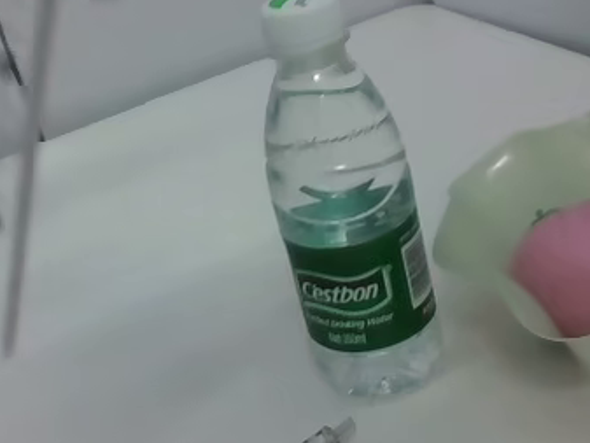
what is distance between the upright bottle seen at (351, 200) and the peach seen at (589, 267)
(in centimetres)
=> 10.2
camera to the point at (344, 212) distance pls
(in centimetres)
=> 42.6
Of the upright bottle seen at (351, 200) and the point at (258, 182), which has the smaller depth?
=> upright bottle seen at (351, 200)
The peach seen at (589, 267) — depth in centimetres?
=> 43.6
